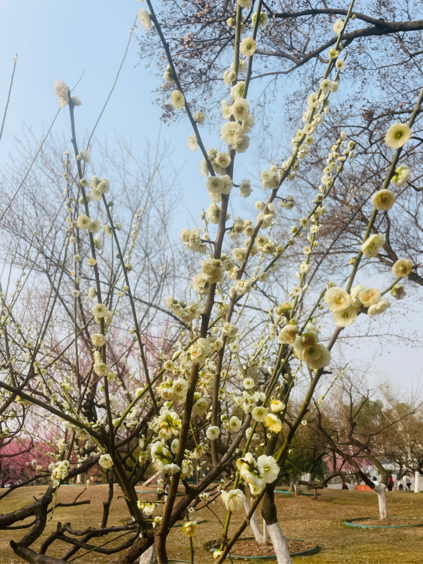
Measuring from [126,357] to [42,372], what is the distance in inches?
131

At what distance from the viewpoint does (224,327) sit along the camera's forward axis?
1.28 m

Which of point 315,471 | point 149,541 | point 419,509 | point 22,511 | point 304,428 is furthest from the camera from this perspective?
point 315,471

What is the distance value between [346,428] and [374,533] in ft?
25.8

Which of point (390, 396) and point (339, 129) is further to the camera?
point (390, 396)

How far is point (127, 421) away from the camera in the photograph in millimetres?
3916

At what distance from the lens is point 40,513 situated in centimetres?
229

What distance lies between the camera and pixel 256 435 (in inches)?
77.9

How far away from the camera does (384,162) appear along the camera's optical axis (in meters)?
6.57

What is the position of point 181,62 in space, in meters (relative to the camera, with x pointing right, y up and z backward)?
(-0.38, 2.79, -5.11)

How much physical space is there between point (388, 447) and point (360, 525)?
12.1 metres

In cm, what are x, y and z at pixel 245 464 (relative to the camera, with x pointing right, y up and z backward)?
(7, -35, -77)

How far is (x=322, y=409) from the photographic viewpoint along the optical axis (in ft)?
49.1

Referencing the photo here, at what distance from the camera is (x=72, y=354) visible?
779 cm

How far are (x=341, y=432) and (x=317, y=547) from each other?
9.45 m

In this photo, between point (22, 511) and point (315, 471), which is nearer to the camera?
point (22, 511)

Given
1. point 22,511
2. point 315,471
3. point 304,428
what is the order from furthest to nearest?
point 315,471, point 304,428, point 22,511

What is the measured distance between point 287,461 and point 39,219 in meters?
12.0

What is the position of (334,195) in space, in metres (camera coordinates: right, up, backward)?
(2.11, 1.48, -6.90)

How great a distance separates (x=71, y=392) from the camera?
3.75 meters

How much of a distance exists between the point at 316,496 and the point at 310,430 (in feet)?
9.31

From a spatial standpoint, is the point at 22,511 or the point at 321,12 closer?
the point at 22,511

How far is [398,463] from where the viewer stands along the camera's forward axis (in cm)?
1711
